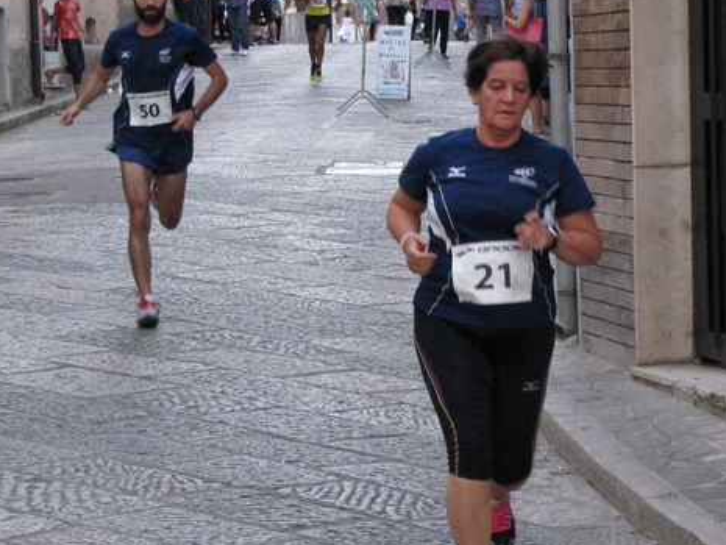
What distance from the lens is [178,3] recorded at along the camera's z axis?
1181 inches

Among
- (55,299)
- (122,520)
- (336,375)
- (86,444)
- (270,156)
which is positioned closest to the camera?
(122,520)

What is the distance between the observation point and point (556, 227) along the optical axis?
4737 mm

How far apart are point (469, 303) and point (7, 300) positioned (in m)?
5.64

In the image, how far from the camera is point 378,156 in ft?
54.8

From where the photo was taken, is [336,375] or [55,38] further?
[55,38]

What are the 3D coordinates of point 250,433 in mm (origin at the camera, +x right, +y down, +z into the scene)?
(-444, 636, 6966)

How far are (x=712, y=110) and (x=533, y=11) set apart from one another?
9.76 m

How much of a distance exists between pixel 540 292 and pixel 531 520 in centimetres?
138

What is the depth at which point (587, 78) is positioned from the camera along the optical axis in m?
8.18

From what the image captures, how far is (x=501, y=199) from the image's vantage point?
184 inches

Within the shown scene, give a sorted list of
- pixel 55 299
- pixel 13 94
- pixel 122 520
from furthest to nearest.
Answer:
pixel 13 94 > pixel 55 299 > pixel 122 520

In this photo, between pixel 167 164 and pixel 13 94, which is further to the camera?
pixel 13 94

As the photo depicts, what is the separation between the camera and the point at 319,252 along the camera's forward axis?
11558mm

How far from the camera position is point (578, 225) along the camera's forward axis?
4751 millimetres

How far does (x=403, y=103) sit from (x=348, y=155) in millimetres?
5448

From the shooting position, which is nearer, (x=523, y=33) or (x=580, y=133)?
(x=580, y=133)

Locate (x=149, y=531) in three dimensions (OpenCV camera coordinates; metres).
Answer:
(-0.68, 0.82, 5.59)

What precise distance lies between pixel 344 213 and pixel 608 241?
5335mm

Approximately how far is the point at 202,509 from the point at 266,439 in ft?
3.36

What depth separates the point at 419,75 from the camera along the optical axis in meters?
27.0

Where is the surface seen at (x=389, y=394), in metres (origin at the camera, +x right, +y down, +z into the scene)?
(0.12, 0.54, 7.75)

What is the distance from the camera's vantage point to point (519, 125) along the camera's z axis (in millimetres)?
4798
